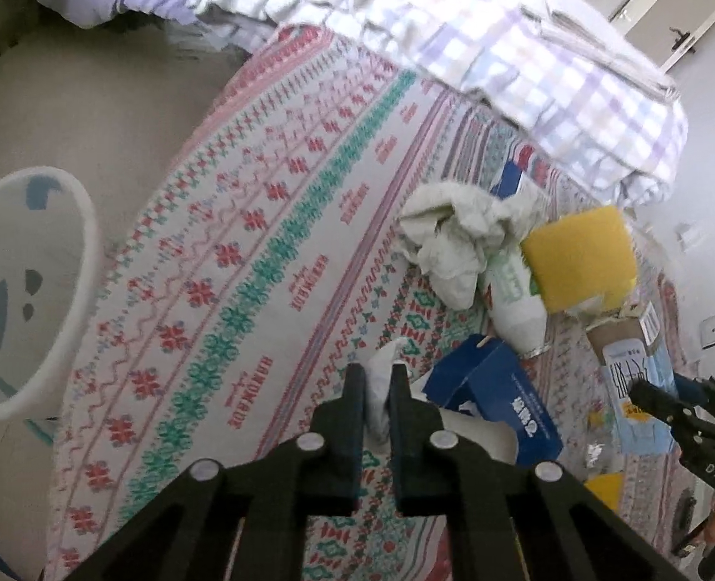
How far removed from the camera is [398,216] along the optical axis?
21.5 centimetres

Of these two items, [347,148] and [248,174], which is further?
[347,148]

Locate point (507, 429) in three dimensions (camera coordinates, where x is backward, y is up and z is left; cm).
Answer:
(-17.4, -8.2, -8.7)

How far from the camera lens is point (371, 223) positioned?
22.5 cm

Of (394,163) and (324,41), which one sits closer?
(394,163)

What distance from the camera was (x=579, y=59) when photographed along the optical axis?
0.244 meters

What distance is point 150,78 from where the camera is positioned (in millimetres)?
606

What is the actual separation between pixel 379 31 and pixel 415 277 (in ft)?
0.874

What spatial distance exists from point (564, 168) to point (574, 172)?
0.52 inches

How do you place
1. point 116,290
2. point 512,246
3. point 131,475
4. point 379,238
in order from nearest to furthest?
point 131,475 < point 116,290 < point 512,246 < point 379,238

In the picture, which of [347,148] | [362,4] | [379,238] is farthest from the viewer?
[362,4]

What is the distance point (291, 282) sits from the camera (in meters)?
0.189

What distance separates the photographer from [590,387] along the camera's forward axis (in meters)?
0.237

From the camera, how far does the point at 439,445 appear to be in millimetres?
70

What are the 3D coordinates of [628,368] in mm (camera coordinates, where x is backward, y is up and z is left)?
(-178, -55, -187)

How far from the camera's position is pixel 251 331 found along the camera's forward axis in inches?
6.70

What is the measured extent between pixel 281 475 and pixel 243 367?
0.107 m

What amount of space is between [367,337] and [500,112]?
0.844 ft

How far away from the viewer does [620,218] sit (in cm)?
19.1

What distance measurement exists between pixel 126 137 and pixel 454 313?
703mm

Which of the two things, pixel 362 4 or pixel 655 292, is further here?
pixel 655 292

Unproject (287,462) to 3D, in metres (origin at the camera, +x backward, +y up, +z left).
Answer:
(-0.067, -0.037, 0.016)

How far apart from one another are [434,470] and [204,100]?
2.694ft
